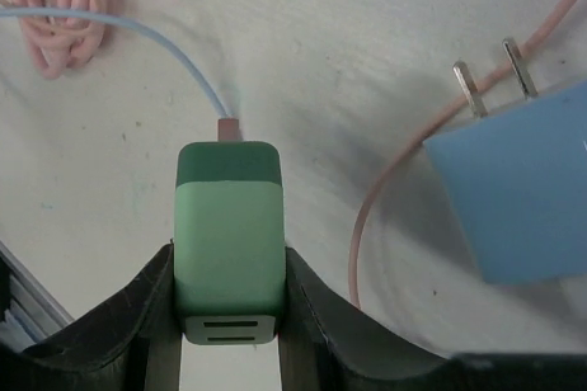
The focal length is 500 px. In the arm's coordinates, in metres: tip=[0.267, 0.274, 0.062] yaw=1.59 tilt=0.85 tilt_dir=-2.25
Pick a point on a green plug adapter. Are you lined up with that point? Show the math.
Green plug adapter: pixel (226, 241)
Going straight down, the gripper lands at: (329, 206)
Gap right in the image: about 0.014 m (as if seen from straight overhead; perspective puts the point's pixel left of the landing spot)
Gap up in the image: about 0.017 m (as if seen from straight overhead; perspective puts the point's pixel below the landing spot)
Image right, in the arm's axes = (cos(yaw), sin(yaw)) = (cos(1.59), sin(1.59)) = (-0.019, 1.000)
Image up, in the arm's axes = (-sin(yaw), cos(yaw)) = (-1.000, -0.019)
Move = gap right * image right + gap up * image up = 0.014 * (-0.019, 1.000) + 0.017 * (-1.000, -0.019) = (-0.017, 0.014) m
Goal = tip + move = (0.267, 0.274) + (-0.017, 0.014) = (0.250, 0.288) m
Length of the move = sqrt((-0.017)^2 + 0.014^2) = 0.022 m
Lined up (within 0.02 m)? 0.022 >= 0.02, so no
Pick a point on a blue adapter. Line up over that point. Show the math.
Blue adapter: pixel (538, 210)
Going straight down, the gripper lands at: (329, 206)
Gap right in the image: about 0.072 m
Gap up in the image: about 0.027 m
Image right, in the arm's axes = (cos(yaw), sin(yaw)) = (cos(1.59), sin(1.59)) = (-0.019, 1.000)
Image up, in the arm's axes = (-sin(yaw), cos(yaw)) = (-1.000, -0.019)
Move = gap right * image right + gap up * image up = 0.072 * (-0.019, 1.000) + 0.027 * (-1.000, -0.019) = (-0.028, 0.071) m
Goal = tip + move = (0.267, 0.274) + (-0.028, 0.071) = (0.239, 0.345) m
Length of the move = sqrt((-0.028)^2 + 0.071^2) = 0.076 m
Already lined up (within 0.02 m)? 0.076 >= 0.02, so no
